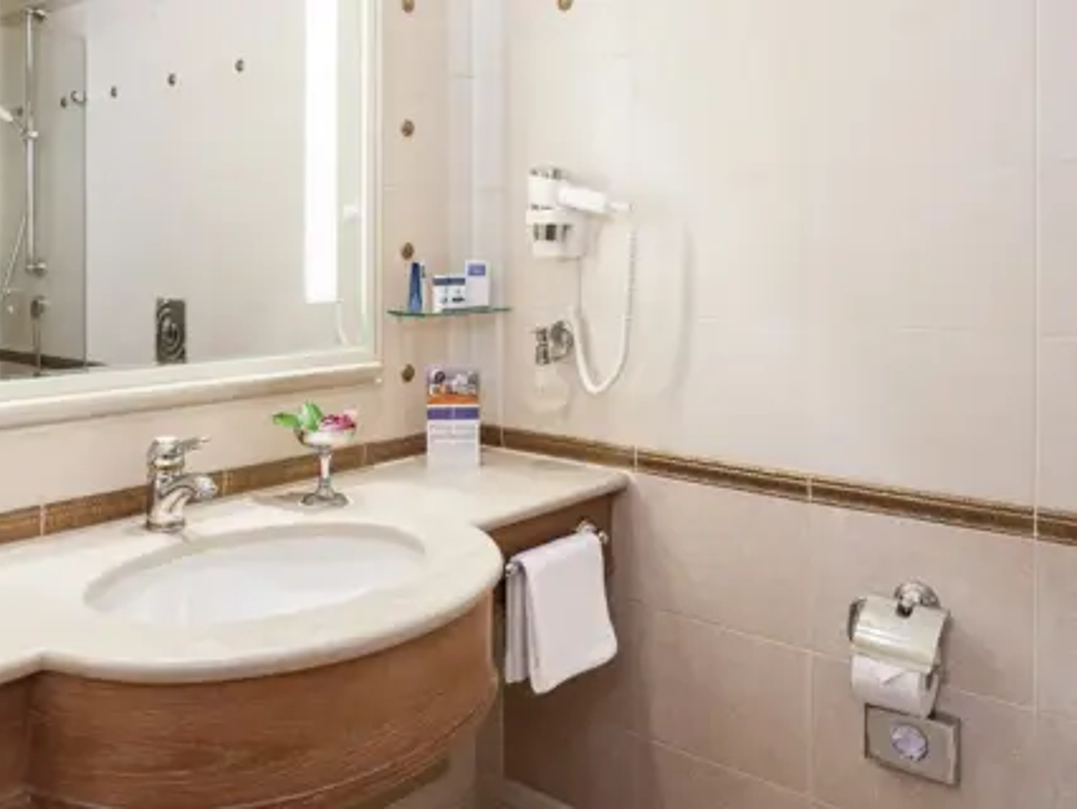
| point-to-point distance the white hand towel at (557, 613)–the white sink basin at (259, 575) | 0.45 metres |
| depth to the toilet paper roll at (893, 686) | 2.02 metres |
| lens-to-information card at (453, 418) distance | 2.44 metres |
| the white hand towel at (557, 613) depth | 2.20 metres |
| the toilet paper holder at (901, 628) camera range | 2.03 metres |
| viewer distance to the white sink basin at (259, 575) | 2.09 metres |
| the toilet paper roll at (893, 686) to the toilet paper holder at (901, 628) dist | 0.08 metres |
